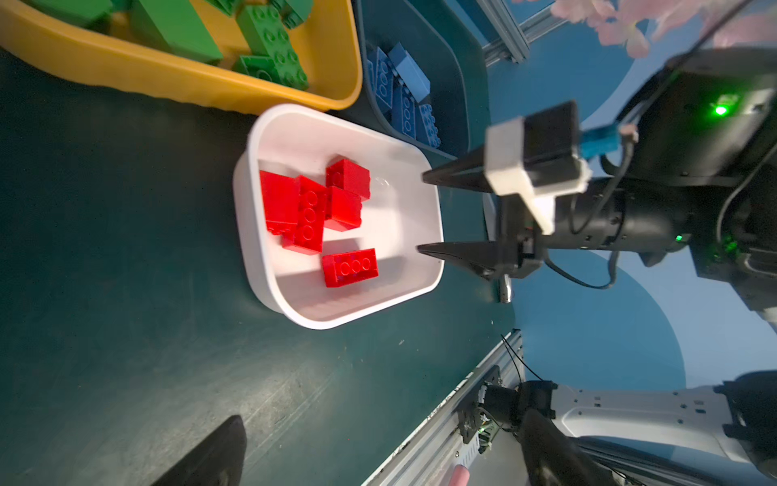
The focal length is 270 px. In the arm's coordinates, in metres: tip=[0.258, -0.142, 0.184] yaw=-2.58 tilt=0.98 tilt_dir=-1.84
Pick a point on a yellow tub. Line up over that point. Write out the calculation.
Yellow tub: pixel (90, 58)
Where the gripper would land: (211, 359)
Offset right in the image ≈ -0.078 m
Offset up in the image ≈ 0.156 m
Image right, in the arm's axes = (cos(yaw), sin(yaw)) = (cos(-2.58), sin(-2.58)) = (-0.846, -0.533)
Image up, in the arm's axes = (-sin(yaw), cos(yaw)) = (0.533, -0.846)
Move = offset right × image right + offset up × image up = -0.078 × (-0.846, -0.533) + 0.156 × (0.533, -0.846) = (0.149, -0.090) m
Target = tip + move = (0.258, -0.142) + (0.149, -0.090) = (0.407, -0.232) m
Length of the move = √(0.149² + (-0.090)²) = 0.174 m
Lined up before moving (within 0.02 m)? 0.174 ≥ 0.02, so no
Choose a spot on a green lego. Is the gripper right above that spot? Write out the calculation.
Green lego: pixel (166, 22)
Where the gripper would land: (211, 359)
Offset right in the image ≈ -0.050 m
Offset up in the image ≈ 0.206 m
Image right, in the arm's axes = (cos(yaw), sin(yaw)) = (cos(-2.58), sin(-2.58)) = (-0.846, -0.533)
Image up, in the arm's axes = (-sin(yaw), cos(yaw)) = (0.533, -0.846)
Move = offset right × image right + offset up × image up = -0.050 × (-0.846, -0.533) + 0.206 × (0.533, -0.846) = (0.152, -0.148) m
Target = tip + move = (0.258, -0.142) + (0.152, -0.148) = (0.410, -0.290) m
Length of the move = √(0.152² + (-0.148)²) = 0.212 m
Lined up (within 0.02 m)? 0.212 ≥ 0.02, so no
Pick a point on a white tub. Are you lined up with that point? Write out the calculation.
White tub: pixel (298, 137)
Where the gripper would land: (211, 359)
Offset right in the image ≈ 0.042 m
Offset up in the image ≈ 0.172 m
Image right, in the arm's axes = (cos(yaw), sin(yaw)) = (cos(-2.58), sin(-2.58)) = (-0.846, -0.533)
Image up, in the arm's axes = (-sin(yaw), cos(yaw)) = (0.533, -0.846)
Move = offset right × image right + offset up × image up = 0.042 × (-0.846, -0.533) + 0.172 × (0.533, -0.846) = (0.056, -0.168) m
Target = tip + move = (0.258, -0.142) + (0.056, -0.168) = (0.314, -0.310) m
Length of the move = √(0.056² + (-0.168)²) = 0.177 m
Lined up (within 0.02 m)? 0.177 ≥ 0.02, so no
